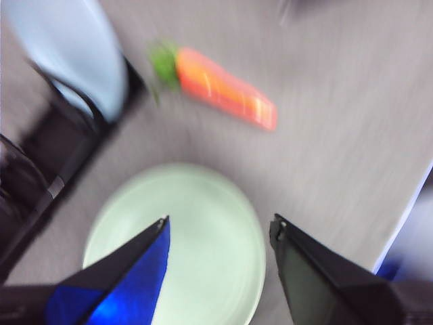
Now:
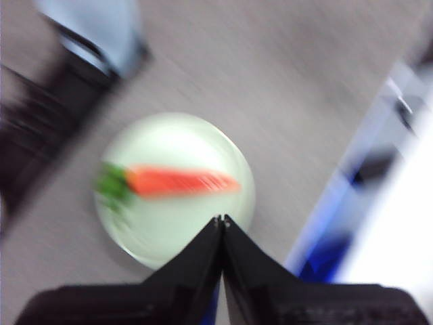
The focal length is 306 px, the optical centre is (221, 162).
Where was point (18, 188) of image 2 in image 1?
[3, 261]
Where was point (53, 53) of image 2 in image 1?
[40, 94]
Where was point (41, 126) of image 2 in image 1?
[25, 184]
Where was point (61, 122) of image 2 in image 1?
[46, 179]
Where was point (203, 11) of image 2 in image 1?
[204, 27]
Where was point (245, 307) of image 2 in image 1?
on the gripper
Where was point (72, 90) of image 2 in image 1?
[59, 138]
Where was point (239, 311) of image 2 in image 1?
on the gripper
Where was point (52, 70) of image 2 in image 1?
[38, 115]
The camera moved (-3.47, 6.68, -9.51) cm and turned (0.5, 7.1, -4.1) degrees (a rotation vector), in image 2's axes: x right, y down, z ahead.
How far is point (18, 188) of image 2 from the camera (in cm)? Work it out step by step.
In image 1: (3, 261)
Lens distortion: small
Corrected for the turn = (3, 261) rotated by (-0.5, -7.1, 4.1) degrees = (-69, 256)
Parallax in x = -69 - 18 = -87 px
Pixels from centre = -69 - 221 = -290 px
Depth = (focal length × move right - pixels from centre × move ahead) / parallax = (306 × (-3.47) - (-290) × (-9.51)) / (-87) = (-1061.82 - 2757.9) / (-87) = -3819.72 / (-87) = 43.9 cm
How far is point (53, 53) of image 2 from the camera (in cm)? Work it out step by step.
In image 1: (40, 94)
Lens distortion: small
Corrected for the turn = (40, 94) rotated by (-0.5, -7.1, 4.1) degrees = (-9, 76)
Parallax in x = -9 - 53 = -62 px
Pixels from centre = -9 - 221 = -230 px
Depth = (focal length × move right - pixels from centre × move ahead) / parallax = (306 × (-3.47) - (-230) × (-9.51)) / (-62) = (-1061.82 - 2187.3) / (-62) = -3249.12 / (-62) = 52.4 cm
